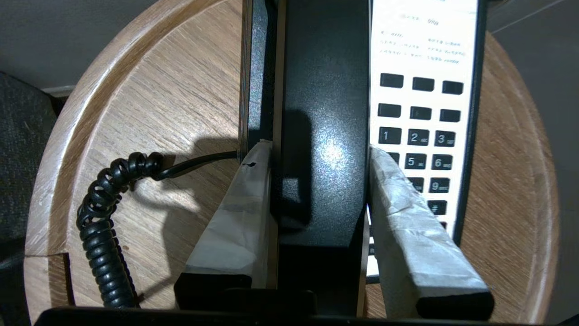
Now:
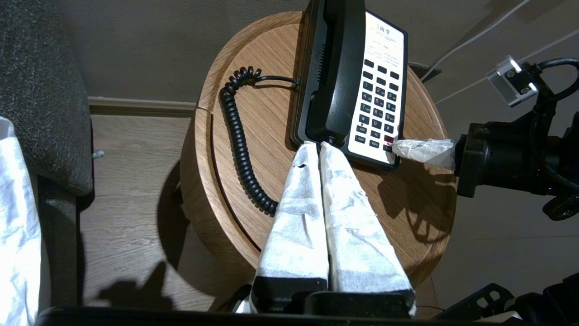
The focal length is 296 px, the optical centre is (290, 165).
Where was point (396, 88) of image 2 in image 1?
[456, 117]
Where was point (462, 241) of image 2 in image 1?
hidden
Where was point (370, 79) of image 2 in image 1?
[396, 118]
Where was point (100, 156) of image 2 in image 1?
hidden
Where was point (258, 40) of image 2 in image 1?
[146, 60]
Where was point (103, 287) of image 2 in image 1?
hidden
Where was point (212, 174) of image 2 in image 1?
out of view
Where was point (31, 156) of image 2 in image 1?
out of view
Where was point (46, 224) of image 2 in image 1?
out of view
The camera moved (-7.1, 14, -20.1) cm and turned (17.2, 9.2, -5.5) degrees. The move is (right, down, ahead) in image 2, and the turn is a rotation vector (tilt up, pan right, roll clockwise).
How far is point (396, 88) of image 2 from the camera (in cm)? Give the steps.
Same point in image 1: (456, 117)
Lens distortion: small
Without the rotation = (456, 117) rotated by (-17.2, -9.2, 5.5) degrees = (398, 220)
Parallax in y = 220 - 88 = 132 px
Pixels from centre = 220 - 165 = 55 px
Depth = (focal length × move down - pixels from centre × move ahead) / parallax = (296 × 14 - 55 × (-20.1)) / 132 = (4144 - (-1105.5)) / 132 = 5249.5 / 132 = 39.8 cm
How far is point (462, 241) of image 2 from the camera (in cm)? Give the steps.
Same point in image 1: hidden, so can't triangulate
Depth ≈ 104.7 cm
